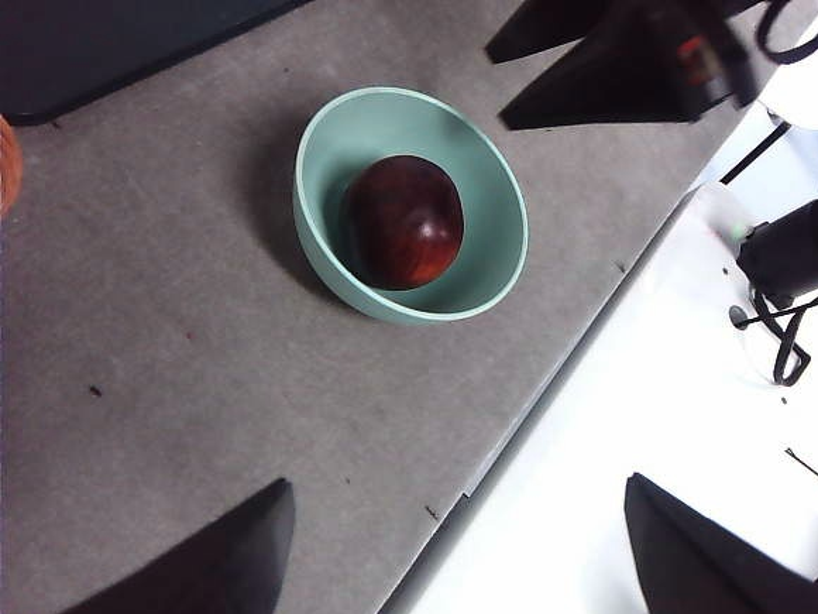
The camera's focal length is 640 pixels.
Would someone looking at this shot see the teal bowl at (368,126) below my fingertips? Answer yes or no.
No.
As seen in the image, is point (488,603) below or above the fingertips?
Below.
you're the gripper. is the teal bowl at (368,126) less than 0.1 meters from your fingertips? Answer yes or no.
No.
